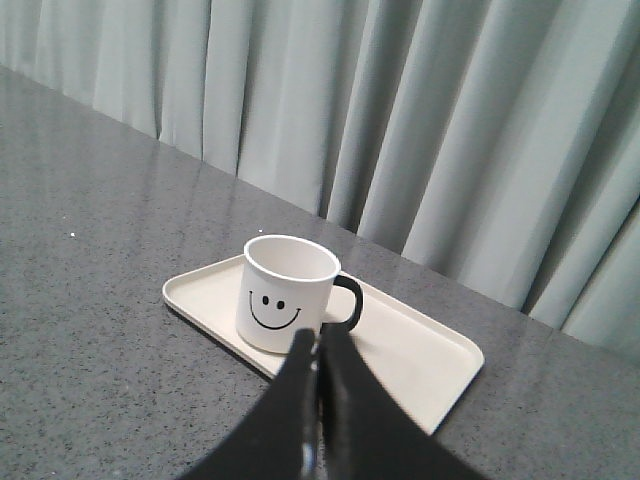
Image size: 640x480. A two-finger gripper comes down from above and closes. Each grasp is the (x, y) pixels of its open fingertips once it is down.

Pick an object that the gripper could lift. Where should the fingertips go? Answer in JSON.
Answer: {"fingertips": [[144, 307], [198, 311]]}

